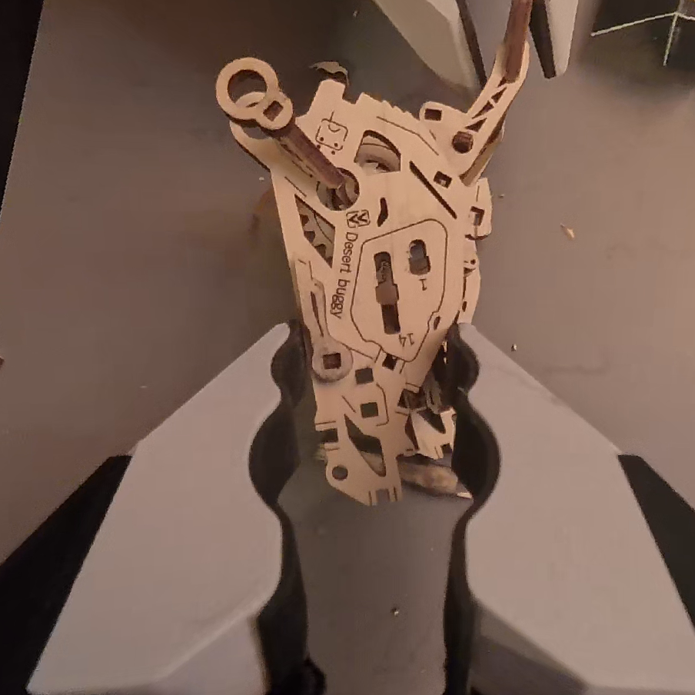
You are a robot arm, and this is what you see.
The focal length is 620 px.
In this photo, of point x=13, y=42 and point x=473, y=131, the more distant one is point x=13, y=42.
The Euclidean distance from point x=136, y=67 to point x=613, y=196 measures 163 millimeters.
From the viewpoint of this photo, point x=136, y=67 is 222 millimeters away.
